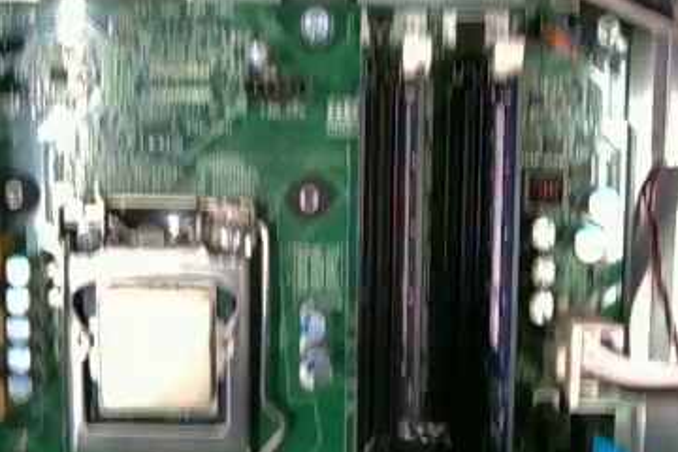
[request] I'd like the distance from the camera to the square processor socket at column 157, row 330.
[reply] 7.4 in
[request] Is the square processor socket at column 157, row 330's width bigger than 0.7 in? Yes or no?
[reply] yes
